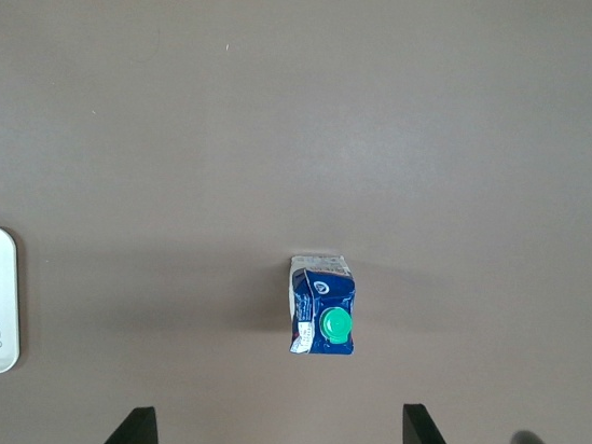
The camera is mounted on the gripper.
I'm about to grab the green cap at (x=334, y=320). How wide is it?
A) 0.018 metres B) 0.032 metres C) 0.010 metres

B) 0.032 metres

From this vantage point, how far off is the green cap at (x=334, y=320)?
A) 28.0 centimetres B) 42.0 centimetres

B) 42.0 centimetres

